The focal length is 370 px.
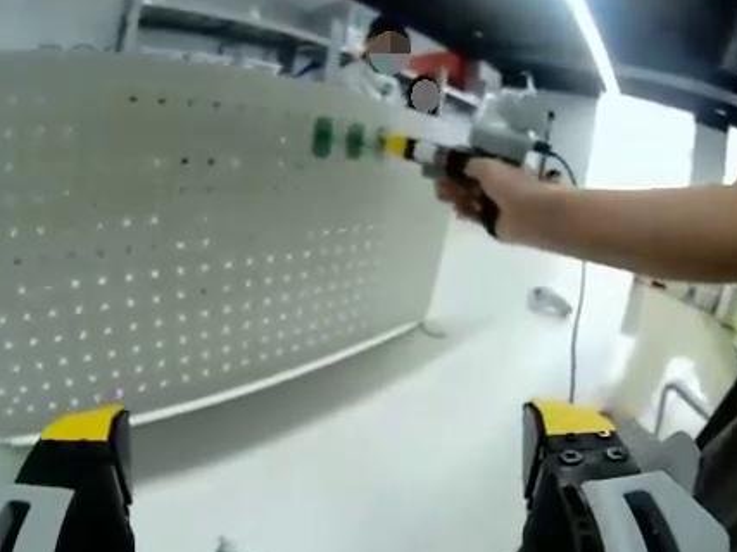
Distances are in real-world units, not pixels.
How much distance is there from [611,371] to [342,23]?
2911 mm

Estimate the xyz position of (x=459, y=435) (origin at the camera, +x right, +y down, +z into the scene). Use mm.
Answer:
(120, 204, 429)

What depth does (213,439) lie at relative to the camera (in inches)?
13.66

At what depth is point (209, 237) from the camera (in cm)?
32.3

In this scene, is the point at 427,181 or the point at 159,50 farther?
the point at 159,50

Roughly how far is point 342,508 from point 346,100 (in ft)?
1.405

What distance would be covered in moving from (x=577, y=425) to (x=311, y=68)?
344.9 centimetres

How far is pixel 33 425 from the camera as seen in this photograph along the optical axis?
0.758 ft

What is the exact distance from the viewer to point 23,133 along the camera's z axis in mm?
163

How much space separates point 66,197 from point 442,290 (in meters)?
0.803

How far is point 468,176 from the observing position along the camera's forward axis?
1.216 ft

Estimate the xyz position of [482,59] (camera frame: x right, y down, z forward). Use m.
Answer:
(1.648, -2.869, 4.205)

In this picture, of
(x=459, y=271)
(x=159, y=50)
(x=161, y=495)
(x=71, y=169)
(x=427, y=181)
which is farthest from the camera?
(x=159, y=50)

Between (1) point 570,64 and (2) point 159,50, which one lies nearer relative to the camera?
(2) point 159,50

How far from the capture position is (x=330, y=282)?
18.59 inches

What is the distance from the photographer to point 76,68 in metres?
0.174

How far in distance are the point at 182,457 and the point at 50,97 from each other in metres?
0.353

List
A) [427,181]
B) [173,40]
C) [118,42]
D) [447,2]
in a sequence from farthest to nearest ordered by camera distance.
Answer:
[447,2] → [173,40] → [118,42] → [427,181]

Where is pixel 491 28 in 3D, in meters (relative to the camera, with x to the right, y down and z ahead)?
(1.524, -2.778, 3.371)

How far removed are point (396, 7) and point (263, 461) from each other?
13.437 ft

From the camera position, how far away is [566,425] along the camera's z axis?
0.302 feet

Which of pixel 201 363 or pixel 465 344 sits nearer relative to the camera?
pixel 201 363

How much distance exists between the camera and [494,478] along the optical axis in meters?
0.360
